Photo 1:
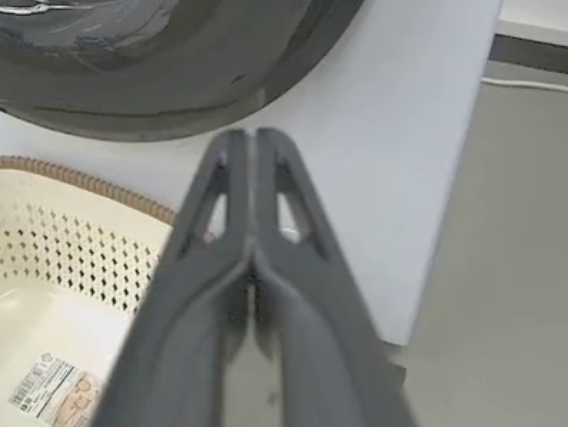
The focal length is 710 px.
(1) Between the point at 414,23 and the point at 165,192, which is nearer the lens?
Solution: point at 414,23
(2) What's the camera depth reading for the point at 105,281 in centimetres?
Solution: 67.9
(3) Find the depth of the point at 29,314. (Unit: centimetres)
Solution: 69.4
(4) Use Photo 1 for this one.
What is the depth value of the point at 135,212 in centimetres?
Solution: 60.9
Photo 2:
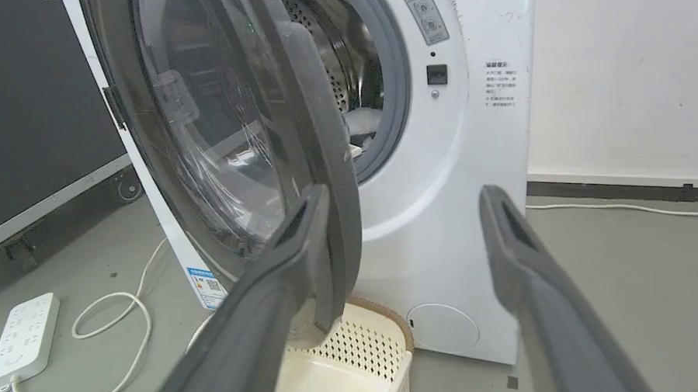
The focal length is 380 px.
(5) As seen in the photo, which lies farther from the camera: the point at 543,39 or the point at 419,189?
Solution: point at 543,39
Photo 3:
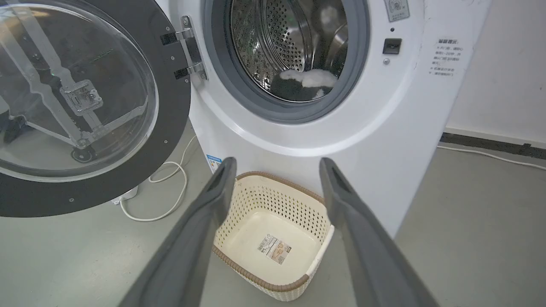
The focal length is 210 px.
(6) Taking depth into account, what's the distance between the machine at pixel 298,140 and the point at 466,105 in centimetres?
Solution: 68.9
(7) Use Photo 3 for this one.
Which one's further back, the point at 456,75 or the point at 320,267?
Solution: point at 320,267
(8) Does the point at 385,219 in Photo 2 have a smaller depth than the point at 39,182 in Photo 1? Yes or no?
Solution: Yes
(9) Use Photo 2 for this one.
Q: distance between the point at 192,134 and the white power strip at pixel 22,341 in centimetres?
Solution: 67.7
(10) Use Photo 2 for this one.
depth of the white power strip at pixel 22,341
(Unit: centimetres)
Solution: 86.1
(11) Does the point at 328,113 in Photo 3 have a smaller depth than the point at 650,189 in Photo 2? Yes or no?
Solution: Yes
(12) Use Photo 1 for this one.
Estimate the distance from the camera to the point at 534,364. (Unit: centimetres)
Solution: 69.3
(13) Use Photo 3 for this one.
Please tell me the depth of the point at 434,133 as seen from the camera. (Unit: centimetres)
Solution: 32.4
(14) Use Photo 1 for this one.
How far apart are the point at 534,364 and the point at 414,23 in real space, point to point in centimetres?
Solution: 39.9
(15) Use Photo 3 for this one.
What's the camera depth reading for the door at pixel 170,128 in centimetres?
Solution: 49.4
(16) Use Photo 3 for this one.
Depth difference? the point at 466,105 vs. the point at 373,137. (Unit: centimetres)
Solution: 34.1
